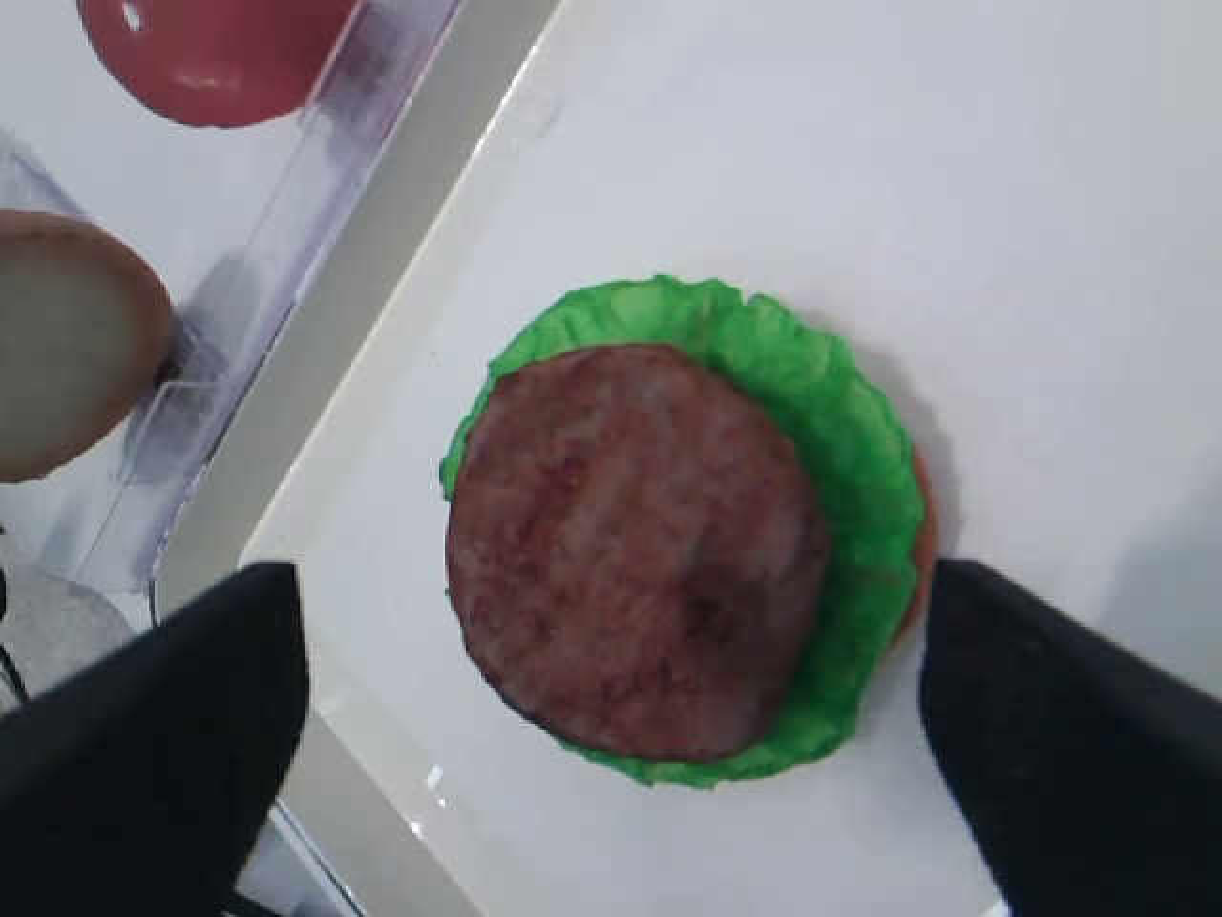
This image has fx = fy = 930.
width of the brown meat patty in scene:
8 centimeters
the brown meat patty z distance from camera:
19 centimeters
